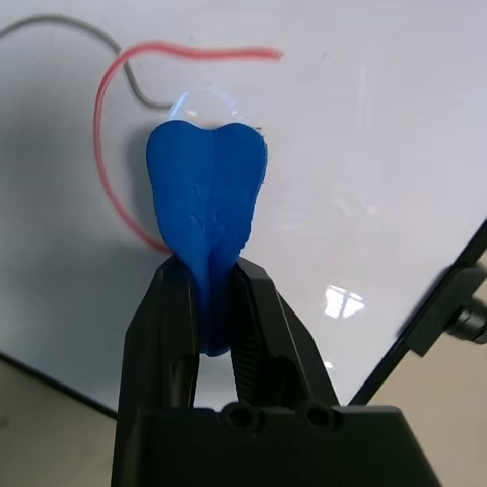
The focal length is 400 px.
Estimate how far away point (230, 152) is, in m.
0.120
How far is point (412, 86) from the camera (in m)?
0.141
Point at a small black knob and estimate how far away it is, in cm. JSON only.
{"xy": [478, 320], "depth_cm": 16.4}
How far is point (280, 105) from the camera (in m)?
0.142
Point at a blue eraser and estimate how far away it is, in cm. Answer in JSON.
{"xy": [205, 172], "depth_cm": 12.0}
